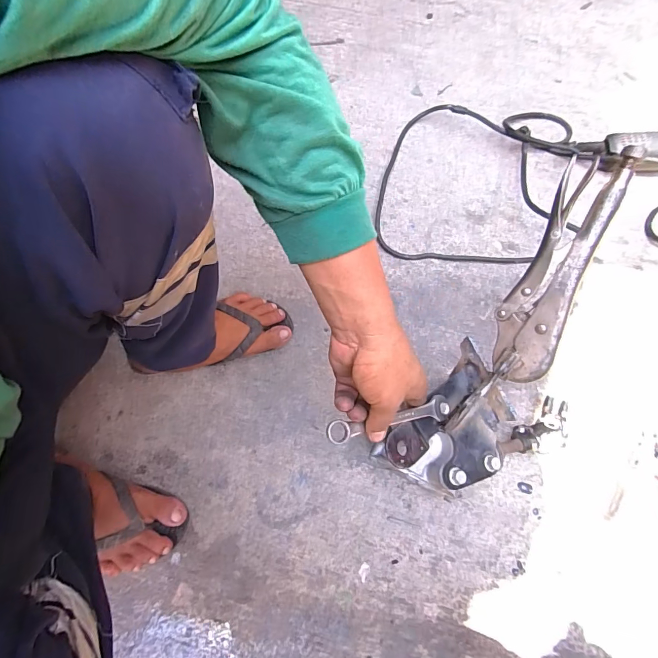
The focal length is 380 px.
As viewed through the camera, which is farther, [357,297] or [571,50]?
[571,50]

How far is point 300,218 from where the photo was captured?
27.7 cm

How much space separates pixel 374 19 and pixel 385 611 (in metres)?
1.142

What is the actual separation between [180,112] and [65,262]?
9.7 centimetres

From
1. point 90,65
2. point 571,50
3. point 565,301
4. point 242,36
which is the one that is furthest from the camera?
point 571,50

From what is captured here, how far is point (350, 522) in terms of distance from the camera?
0.521 metres

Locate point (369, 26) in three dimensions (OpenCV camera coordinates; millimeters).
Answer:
(91, -697, 868)

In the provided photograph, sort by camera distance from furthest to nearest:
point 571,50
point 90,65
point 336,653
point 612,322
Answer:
point 571,50 > point 612,322 > point 336,653 > point 90,65

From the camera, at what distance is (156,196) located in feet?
0.618

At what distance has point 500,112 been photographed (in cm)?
78.4

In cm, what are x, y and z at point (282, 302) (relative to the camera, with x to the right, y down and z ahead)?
(-7.8, -4.5, 62.5)

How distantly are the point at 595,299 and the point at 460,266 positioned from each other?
22.2 centimetres

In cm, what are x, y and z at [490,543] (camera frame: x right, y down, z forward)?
(21.0, 28.0, 51.7)

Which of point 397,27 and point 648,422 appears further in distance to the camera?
point 397,27

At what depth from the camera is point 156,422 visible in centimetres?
56.3

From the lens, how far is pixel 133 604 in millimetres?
489

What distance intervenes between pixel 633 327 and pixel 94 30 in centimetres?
75.6

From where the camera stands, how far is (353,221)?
0.923ft

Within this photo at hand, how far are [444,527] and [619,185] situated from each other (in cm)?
43.9

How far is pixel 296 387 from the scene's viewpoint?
579mm

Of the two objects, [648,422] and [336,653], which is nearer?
[336,653]

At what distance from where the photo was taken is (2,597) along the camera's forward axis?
226 millimetres

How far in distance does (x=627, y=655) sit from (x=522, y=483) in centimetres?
21.4
